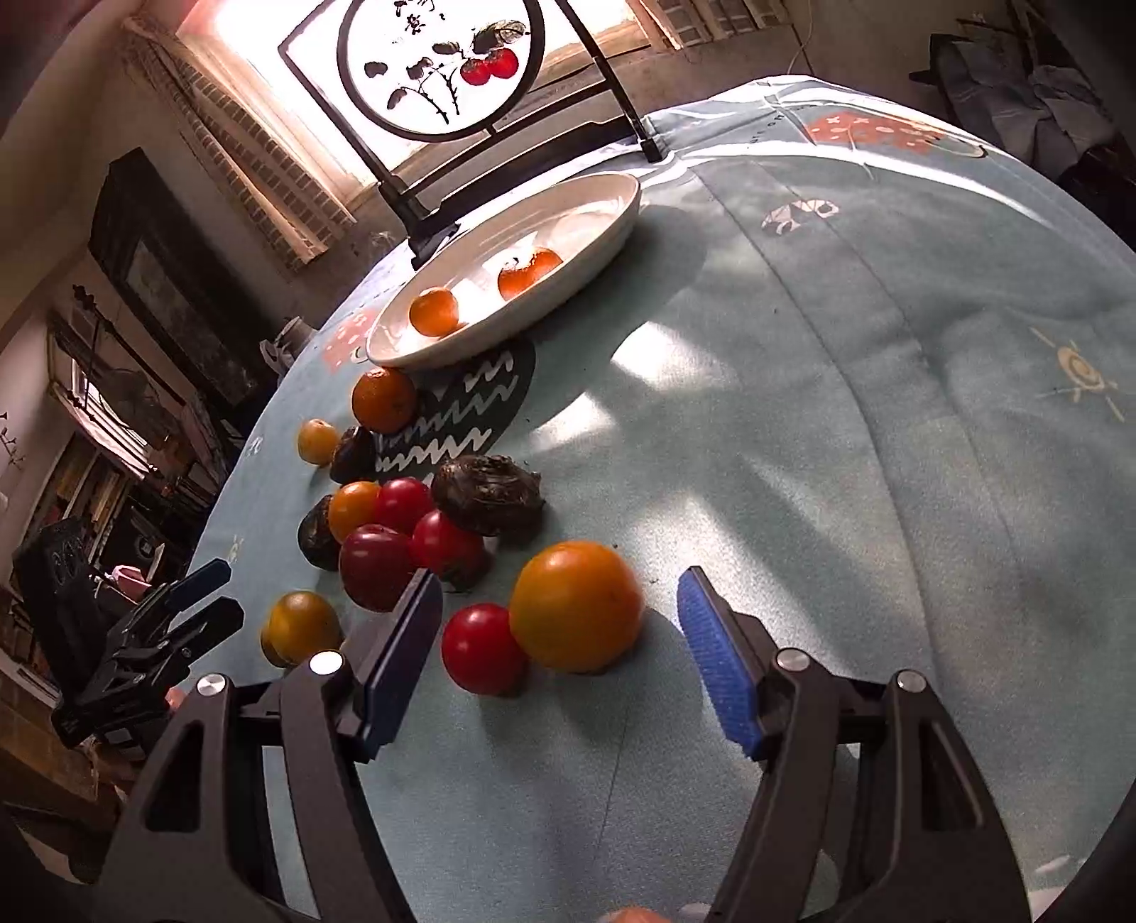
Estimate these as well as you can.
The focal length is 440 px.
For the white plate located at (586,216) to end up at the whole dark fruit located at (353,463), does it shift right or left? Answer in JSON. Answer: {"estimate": "left"}
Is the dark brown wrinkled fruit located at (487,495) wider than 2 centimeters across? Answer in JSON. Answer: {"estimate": true}
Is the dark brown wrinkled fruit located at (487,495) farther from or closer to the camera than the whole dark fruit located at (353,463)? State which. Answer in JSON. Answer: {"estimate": "closer"}
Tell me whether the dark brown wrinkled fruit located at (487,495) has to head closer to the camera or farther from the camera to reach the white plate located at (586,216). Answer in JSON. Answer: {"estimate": "farther"}
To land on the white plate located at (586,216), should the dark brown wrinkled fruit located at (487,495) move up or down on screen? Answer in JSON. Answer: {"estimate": "up"}
